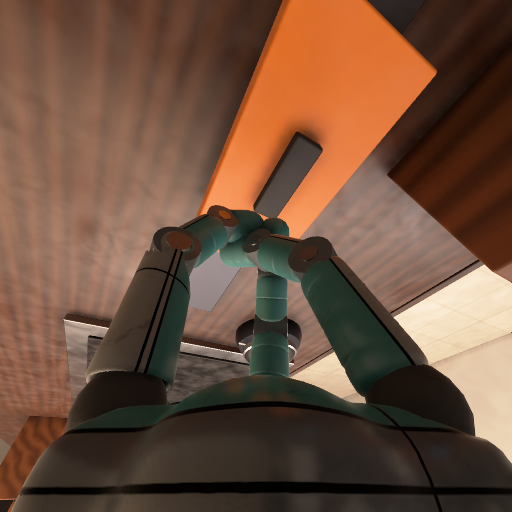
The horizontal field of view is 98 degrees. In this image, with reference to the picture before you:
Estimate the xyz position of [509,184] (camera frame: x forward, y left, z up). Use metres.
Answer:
(0.138, -0.158, 0.044)

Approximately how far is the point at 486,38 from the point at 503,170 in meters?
0.108

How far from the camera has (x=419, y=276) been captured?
34.8cm

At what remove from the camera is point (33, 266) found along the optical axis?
0.311 m

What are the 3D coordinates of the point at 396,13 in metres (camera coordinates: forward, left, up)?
(0.142, -0.090, 0.156)

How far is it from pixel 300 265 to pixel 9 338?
2.133ft

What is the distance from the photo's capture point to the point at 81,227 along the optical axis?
26.8 centimetres

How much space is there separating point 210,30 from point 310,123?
0.342 feet

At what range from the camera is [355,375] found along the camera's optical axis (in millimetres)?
53

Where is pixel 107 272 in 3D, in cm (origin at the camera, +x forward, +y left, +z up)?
(32.3, 21.7, -2.4)

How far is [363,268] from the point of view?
332mm

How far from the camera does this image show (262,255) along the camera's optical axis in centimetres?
10.1

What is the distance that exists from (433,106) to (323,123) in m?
0.134

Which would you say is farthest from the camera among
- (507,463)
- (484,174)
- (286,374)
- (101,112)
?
(101,112)

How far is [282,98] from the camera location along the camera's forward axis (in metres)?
0.128

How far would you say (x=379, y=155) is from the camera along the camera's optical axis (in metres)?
0.219

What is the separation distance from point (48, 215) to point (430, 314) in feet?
9.171

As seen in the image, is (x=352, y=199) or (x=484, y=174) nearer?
(x=484, y=174)

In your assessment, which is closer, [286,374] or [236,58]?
[286,374]

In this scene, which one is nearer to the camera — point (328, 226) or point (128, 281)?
point (328, 226)

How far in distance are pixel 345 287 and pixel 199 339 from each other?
0.462 meters

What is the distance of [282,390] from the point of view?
0.098 feet

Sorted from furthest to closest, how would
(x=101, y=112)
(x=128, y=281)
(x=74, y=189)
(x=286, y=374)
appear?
(x=128, y=281) > (x=74, y=189) > (x=101, y=112) > (x=286, y=374)
